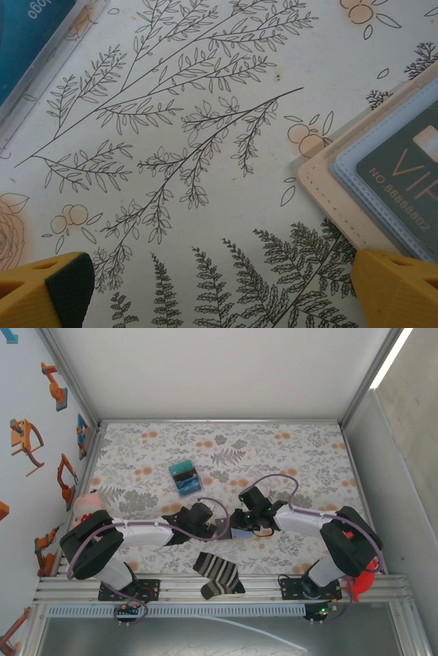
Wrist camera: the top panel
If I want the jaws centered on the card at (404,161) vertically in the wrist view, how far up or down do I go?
Around 1.3 inches up, I think.
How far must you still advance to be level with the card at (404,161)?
0.6 inches ahead.
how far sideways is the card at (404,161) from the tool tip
I'd say 2.5 inches to the right.
